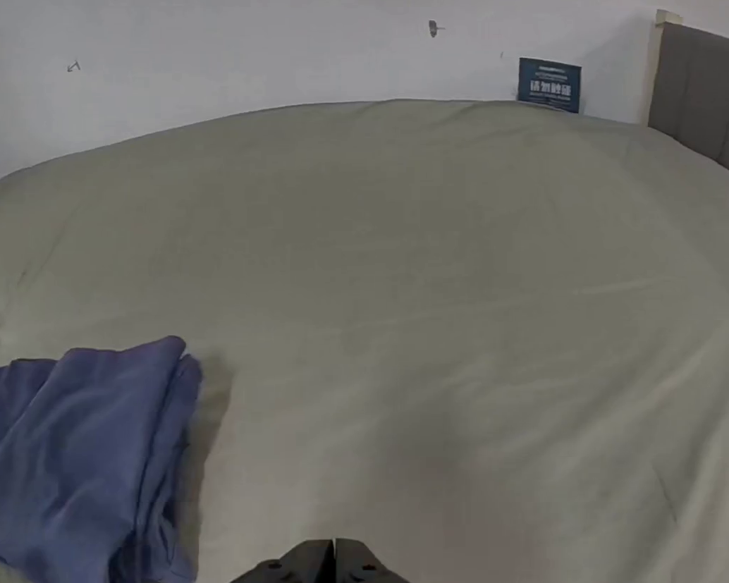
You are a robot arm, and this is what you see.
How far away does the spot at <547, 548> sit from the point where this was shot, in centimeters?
16.8cm.
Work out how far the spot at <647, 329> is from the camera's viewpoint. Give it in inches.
11.2in.
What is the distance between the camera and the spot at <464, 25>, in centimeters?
85.8cm.
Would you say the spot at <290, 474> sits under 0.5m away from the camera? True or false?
True.
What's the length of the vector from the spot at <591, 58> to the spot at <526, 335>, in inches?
40.0in.
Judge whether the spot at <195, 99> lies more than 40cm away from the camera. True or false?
True.
